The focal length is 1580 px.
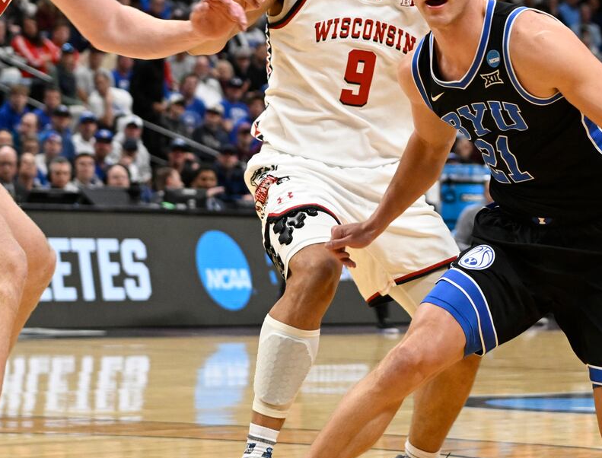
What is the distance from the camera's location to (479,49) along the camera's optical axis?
5.21 meters

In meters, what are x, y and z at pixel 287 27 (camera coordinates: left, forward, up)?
(0.06, 6.37, 0.82)

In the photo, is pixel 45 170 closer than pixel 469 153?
Yes

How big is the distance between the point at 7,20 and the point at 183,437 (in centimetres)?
1225

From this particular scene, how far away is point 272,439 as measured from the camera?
5736mm

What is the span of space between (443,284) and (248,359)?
738 centimetres

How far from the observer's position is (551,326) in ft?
62.1

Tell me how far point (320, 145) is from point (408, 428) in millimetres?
2609

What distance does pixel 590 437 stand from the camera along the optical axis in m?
7.98

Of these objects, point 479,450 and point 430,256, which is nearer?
point 430,256

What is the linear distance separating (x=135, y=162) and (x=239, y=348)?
13.1ft

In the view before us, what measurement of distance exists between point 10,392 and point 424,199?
409 centimetres

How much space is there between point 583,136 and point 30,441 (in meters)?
3.43

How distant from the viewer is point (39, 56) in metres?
18.7

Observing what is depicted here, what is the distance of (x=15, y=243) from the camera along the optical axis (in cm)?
473

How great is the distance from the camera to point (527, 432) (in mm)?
8141

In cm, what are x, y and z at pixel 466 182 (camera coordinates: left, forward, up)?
(-194, 1849, 55)

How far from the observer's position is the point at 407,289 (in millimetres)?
6228

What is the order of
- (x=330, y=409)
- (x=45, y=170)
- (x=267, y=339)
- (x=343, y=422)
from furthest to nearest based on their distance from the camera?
(x=45, y=170)
(x=330, y=409)
(x=267, y=339)
(x=343, y=422)

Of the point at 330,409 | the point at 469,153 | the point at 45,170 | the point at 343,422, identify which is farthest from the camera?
the point at 469,153

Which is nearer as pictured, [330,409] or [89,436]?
[89,436]

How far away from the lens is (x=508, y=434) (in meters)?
8.06

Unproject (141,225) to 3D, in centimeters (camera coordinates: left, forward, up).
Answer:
(156, 1554, 3)
